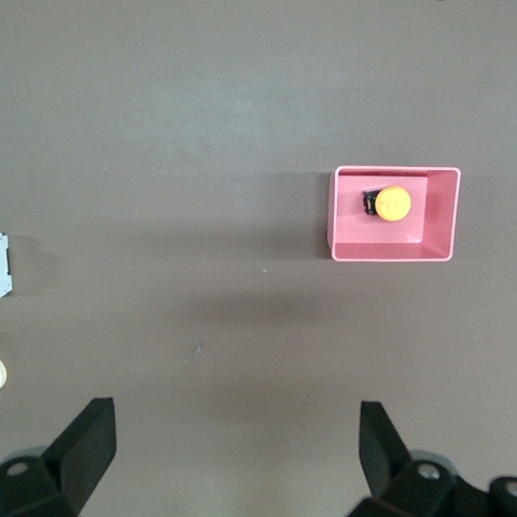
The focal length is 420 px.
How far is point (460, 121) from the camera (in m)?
0.532
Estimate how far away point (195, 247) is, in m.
0.546
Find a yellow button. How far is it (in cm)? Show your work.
Pixel: (393, 204)
Edges: (375, 204), (410, 204)
Apparent size = 410 - 375 = 35 px
Physical size ≈ 3.9 cm
Distance from the camera = focal length × physical size / apparent size = 420 × 3.9 / 35 = 46.8 cm
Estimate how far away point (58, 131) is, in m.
0.506
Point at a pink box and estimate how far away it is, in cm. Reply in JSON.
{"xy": [360, 237], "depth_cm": 55.6}
